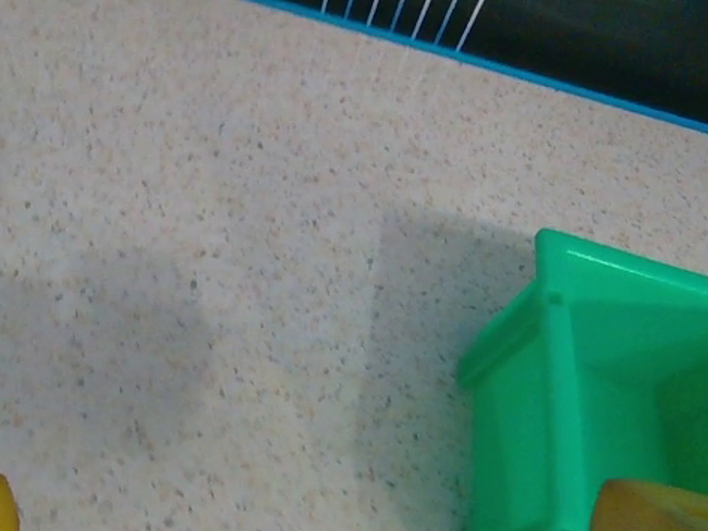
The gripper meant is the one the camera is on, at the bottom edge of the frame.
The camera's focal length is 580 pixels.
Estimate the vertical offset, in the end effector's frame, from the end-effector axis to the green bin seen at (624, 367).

Down by 9.3 centimeters.

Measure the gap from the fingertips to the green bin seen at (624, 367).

Approximately 26.0 centimeters.

